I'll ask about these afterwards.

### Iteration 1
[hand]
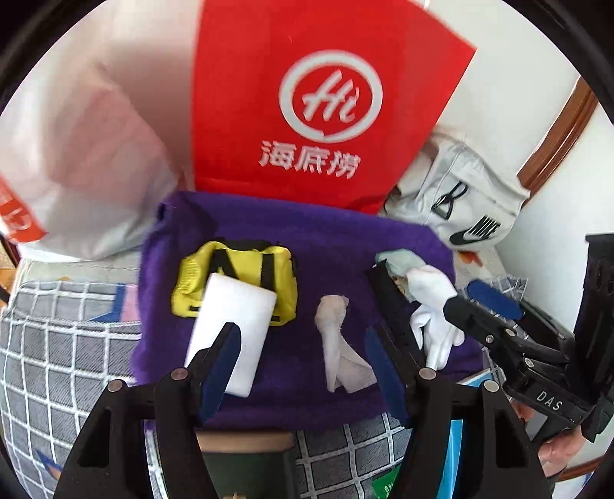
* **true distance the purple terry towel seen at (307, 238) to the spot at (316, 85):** 0.160 metres.
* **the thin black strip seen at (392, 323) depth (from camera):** 0.236 metres.
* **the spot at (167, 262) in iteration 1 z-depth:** 0.175 metres.
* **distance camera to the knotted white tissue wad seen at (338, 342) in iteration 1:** 0.201 metres.

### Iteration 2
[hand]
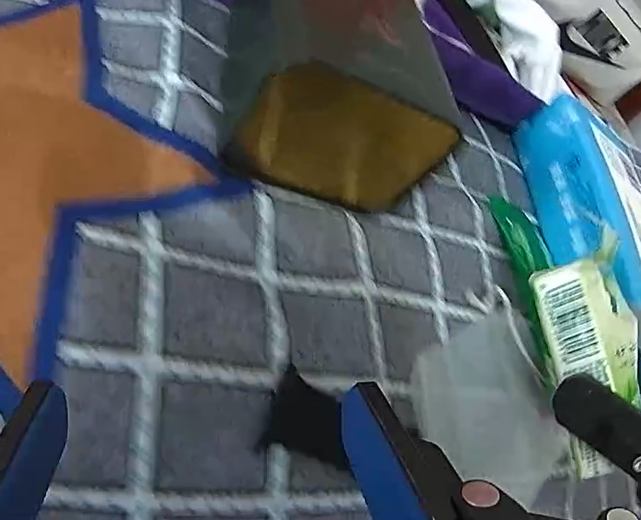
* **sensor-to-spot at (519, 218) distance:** 0.295 metres.

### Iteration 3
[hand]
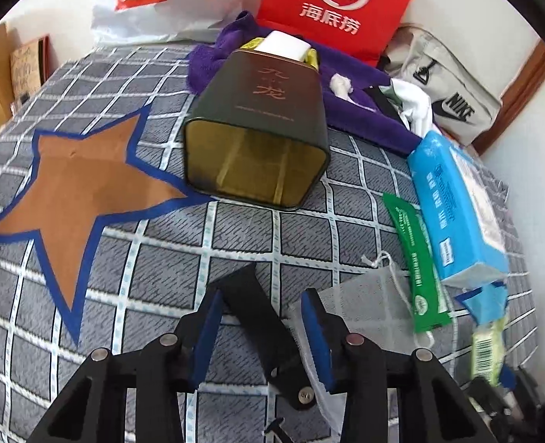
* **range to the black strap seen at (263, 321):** 0.121 metres.
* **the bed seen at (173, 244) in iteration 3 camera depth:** 0.130 metres.
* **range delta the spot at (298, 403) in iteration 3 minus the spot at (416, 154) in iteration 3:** -0.127 metres.
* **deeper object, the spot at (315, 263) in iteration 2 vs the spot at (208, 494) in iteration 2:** The spot at (315, 263) in iteration 2.
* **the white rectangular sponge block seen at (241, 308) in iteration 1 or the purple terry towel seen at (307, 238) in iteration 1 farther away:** The purple terry towel.
